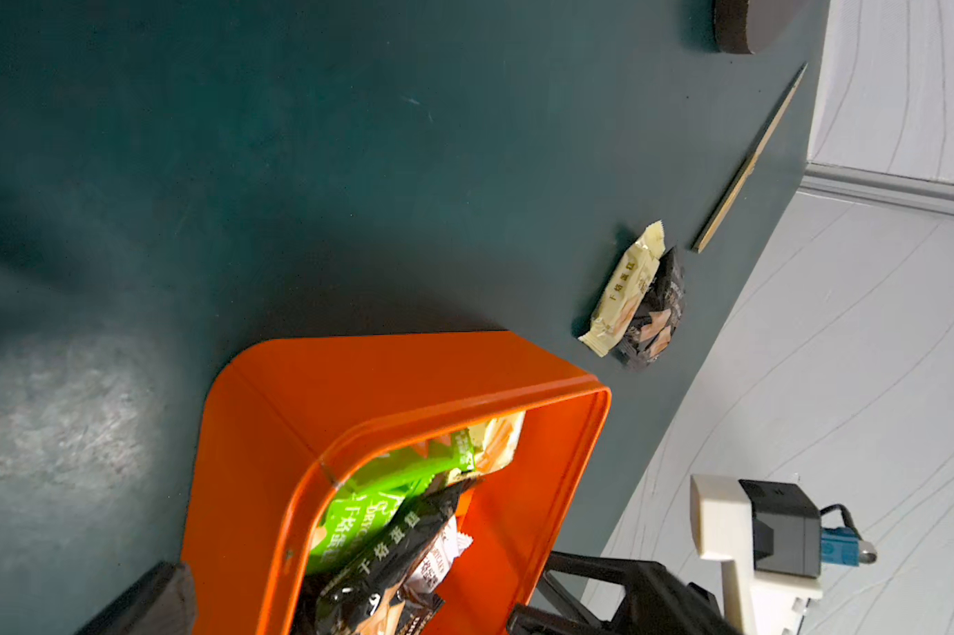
Which direction should the pale yellow packet at (631, 280) be pushed, toward the camera or away from the camera, so it ends up the same distance from the lens as the green packet at (396, 475)?
Answer: toward the camera
If the green packet at (396, 475) and the pale yellow packet at (631, 280) swapped places, which one would move leftward in the picture, the pale yellow packet at (631, 280) or the green packet at (396, 475)?
Answer: the pale yellow packet
In the camera image, which way does the gripper travel when it goes straight from the green packet at (396, 475) over to the pale yellow packet at (631, 280): left or right?
Answer: right
